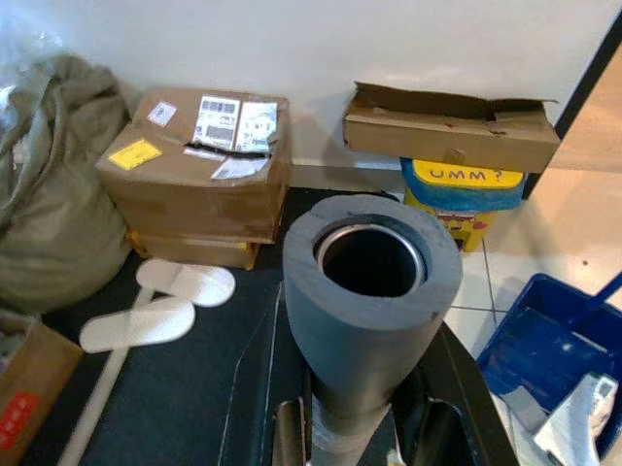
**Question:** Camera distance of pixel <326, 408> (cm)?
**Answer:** 8.1 centimetres

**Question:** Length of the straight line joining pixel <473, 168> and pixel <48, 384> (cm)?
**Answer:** 101.6 centimetres

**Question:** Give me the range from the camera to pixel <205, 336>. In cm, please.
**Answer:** 93.3 centimetres

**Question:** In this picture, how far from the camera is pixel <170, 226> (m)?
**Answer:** 0.958 metres

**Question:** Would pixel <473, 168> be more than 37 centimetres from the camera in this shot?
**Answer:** Yes

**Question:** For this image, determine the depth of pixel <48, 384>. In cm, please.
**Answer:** 83.0 centimetres

